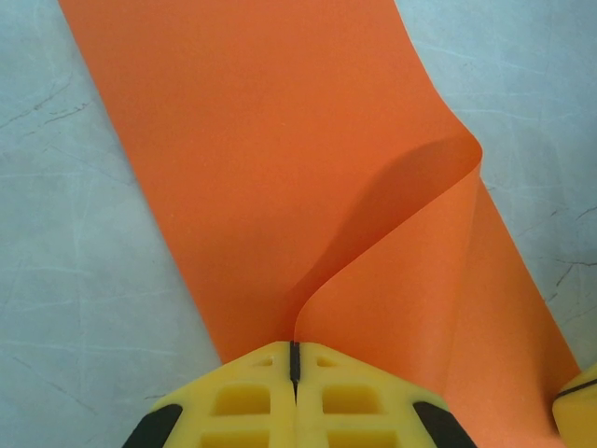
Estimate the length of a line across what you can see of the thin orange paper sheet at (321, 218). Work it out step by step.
Real size ≈ 9.7 cm
Edges: (185, 280), (479, 147)
Size in pixels = √((479 - 185)² + (280 - 147)²) = 323 px
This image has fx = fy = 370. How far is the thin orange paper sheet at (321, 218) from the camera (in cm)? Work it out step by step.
Distance from the camera = focal length × real size / size in pixels = 370 × 9.7 / 323 = 11.1 cm
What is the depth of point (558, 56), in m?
0.128
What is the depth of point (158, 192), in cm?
9.5
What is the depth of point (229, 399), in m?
0.070
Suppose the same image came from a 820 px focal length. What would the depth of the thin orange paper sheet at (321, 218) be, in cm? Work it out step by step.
Distance from the camera = focal length × real size / size in pixels = 820 × 9.7 / 323 = 24.6 cm
